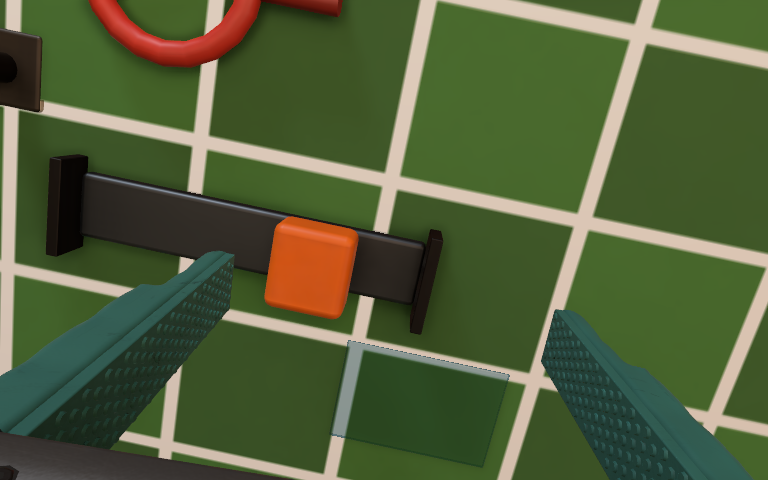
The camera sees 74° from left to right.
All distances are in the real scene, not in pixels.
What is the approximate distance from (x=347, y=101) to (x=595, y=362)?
0.761ft

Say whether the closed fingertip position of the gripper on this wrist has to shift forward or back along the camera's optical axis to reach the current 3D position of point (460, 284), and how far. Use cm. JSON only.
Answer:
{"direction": "forward", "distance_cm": 15.0}

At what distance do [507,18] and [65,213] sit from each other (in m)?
0.313

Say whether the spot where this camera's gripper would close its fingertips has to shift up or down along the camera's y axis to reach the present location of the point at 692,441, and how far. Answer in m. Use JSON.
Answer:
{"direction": "down", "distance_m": 0.020}

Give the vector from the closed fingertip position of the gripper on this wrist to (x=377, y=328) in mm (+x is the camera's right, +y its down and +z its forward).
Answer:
(-7, 36, 162)

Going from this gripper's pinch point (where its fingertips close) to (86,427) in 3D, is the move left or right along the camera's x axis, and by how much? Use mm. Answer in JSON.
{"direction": "left", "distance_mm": 65}

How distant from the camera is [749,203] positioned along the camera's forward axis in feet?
1.090

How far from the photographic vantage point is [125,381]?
0.404ft

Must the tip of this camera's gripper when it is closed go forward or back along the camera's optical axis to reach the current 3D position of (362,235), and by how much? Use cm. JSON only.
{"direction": "forward", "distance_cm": 13.8}

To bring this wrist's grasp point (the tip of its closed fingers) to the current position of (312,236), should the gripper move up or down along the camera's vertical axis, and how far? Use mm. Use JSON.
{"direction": "up", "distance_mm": 30}

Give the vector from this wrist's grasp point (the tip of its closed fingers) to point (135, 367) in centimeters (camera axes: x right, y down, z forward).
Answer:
(-6.5, 0.4, -7.9)

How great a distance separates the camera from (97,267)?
37.0 centimetres

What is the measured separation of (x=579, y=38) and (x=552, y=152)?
2.77 inches

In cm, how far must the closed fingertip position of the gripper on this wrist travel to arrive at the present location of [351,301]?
16.1

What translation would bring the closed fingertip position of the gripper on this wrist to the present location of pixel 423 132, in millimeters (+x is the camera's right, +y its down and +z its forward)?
(23, -98, 128)

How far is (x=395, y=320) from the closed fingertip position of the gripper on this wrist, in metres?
0.162

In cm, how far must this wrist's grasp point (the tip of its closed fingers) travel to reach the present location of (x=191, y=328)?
7.7

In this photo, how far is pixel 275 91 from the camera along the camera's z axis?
0.334 m

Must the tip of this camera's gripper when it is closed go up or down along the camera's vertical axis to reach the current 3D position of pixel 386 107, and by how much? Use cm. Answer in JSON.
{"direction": "up", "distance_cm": 11.4}

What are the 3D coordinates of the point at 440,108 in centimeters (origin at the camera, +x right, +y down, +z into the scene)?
(3.6, -8.5, 33.0)
